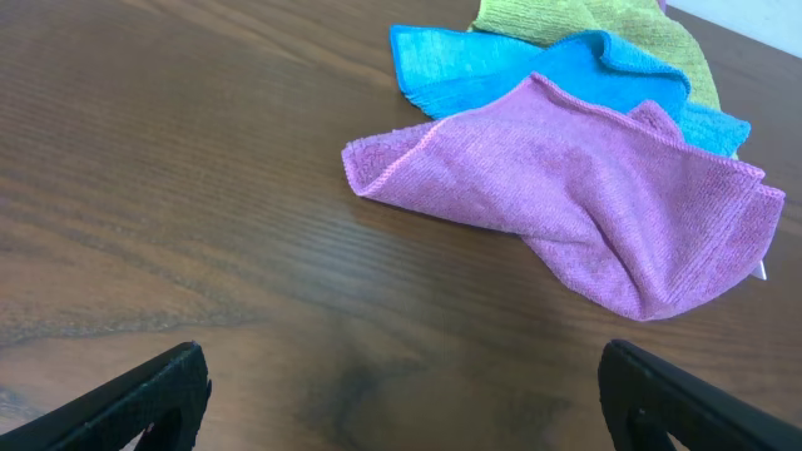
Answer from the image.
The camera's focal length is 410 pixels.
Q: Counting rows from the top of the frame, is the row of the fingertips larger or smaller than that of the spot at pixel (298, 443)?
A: The row number is smaller for the fingertips.
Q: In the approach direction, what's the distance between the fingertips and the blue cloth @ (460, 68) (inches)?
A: I'd say 10.5 inches.
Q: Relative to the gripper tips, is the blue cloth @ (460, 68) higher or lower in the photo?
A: The blue cloth @ (460, 68) is higher in the photo.
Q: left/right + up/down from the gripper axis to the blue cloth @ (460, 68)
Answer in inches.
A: Move the gripper 1.9 inches to the right and 2.0 inches up.
